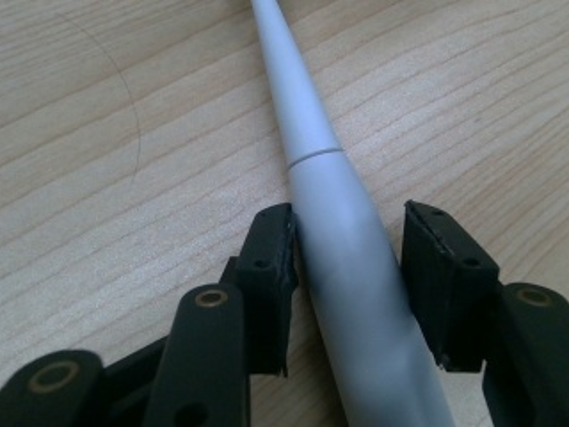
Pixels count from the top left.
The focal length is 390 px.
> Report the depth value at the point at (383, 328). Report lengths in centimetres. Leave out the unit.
7.9
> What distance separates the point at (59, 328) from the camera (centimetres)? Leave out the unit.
10.6
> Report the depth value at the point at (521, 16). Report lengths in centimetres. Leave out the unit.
13.0
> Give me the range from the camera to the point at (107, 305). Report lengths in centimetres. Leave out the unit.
10.7
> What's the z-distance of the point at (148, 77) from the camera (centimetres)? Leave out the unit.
11.9
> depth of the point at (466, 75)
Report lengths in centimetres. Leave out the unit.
12.5
